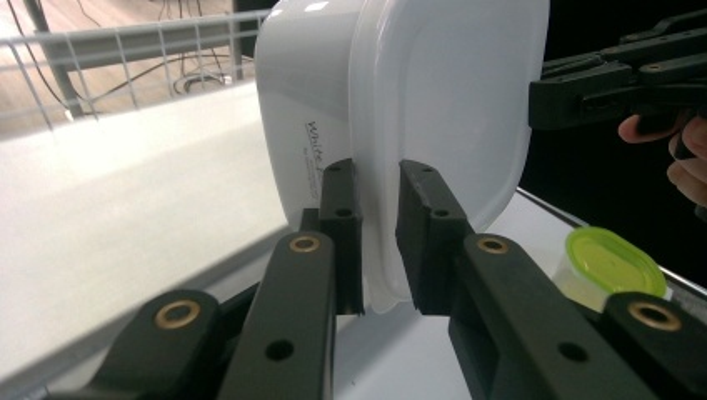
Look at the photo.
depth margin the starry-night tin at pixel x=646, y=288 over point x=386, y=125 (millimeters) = no starry-night tin in view
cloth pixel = cloth not visible
